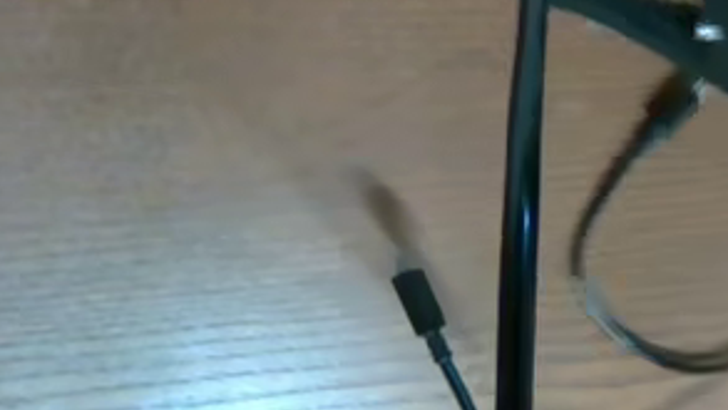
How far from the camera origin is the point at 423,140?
301 millimetres

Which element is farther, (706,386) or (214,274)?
(706,386)

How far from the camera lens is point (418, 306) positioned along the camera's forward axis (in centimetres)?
30.8

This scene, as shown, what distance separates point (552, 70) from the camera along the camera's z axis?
311 millimetres

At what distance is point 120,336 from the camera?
0.285 meters

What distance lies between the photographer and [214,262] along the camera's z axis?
289 mm

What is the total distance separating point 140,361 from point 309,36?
0.124m

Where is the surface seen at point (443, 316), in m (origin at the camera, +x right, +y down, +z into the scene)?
(0.031, 0.043, 0.310)

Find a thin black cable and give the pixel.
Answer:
(520, 207)

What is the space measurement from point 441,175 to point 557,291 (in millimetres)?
70

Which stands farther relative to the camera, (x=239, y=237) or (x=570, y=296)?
(x=570, y=296)

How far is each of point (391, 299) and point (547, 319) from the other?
0.067 m

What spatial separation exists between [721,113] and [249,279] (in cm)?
20.8

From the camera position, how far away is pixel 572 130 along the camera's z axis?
12.41 inches

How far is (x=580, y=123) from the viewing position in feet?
1.036

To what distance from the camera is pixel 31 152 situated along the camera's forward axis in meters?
0.272

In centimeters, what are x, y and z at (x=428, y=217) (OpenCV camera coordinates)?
(2.5, 0.5, 30.5)
